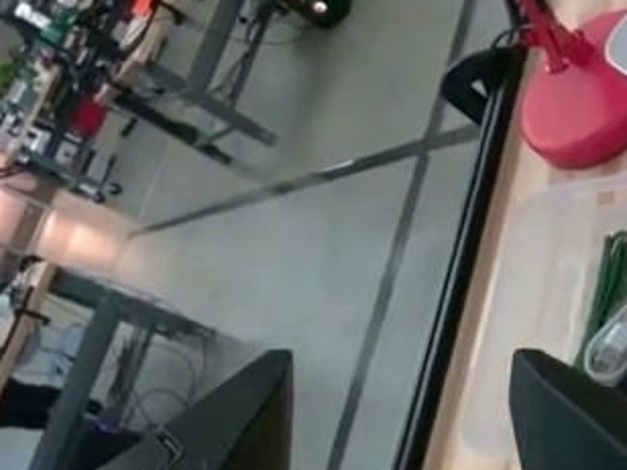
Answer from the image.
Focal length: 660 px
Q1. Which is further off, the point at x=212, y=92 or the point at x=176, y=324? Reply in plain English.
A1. Of the point at x=212, y=92 and the point at x=176, y=324, the one with the larger depth is the point at x=212, y=92.

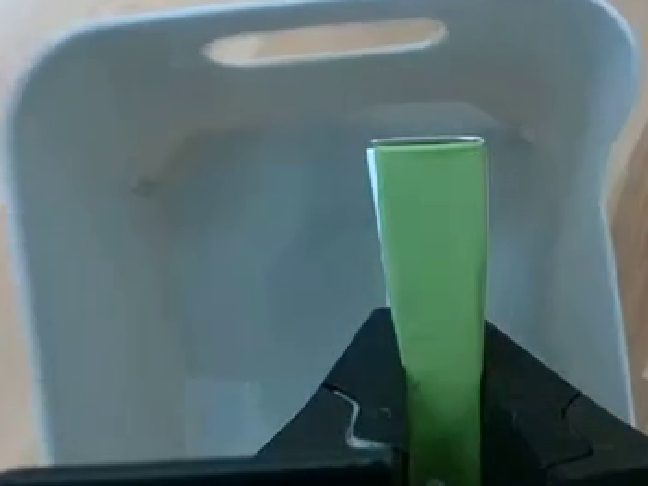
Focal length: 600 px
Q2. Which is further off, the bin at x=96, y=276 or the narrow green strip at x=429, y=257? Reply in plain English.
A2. Of the bin at x=96, y=276 and the narrow green strip at x=429, y=257, the one with the larger depth is the bin.

